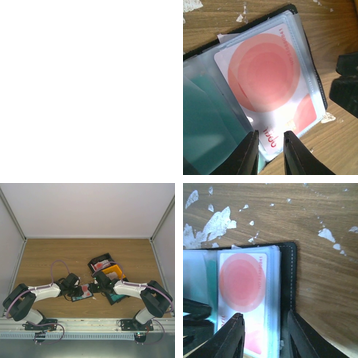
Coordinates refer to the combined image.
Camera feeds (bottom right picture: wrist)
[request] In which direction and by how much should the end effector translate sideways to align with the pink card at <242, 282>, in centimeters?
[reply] Left 2.1 cm.
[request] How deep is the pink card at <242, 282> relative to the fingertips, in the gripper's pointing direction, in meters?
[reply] 0.039 m.
